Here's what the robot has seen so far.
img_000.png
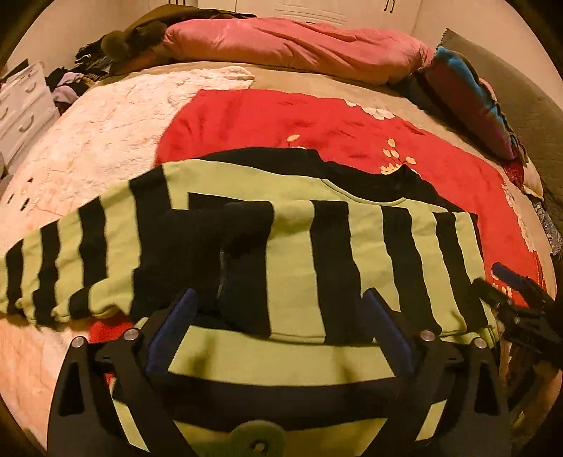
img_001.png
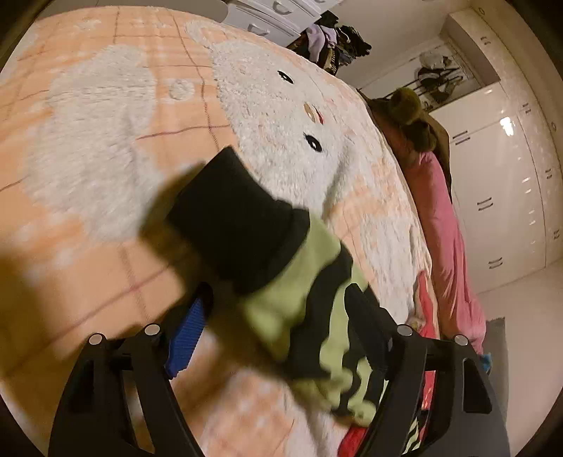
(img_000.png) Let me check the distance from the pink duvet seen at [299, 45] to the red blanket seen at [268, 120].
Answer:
~41 cm
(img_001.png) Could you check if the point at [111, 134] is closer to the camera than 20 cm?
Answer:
Yes
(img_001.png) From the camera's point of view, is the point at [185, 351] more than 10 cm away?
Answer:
No
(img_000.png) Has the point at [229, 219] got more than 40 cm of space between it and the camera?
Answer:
No
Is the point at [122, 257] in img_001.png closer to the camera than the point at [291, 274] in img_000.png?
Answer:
Yes
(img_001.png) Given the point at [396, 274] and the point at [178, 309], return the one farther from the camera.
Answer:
The point at [396, 274]
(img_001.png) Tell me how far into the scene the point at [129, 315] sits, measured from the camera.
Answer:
~8 cm
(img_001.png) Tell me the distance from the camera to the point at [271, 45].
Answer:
~28 cm
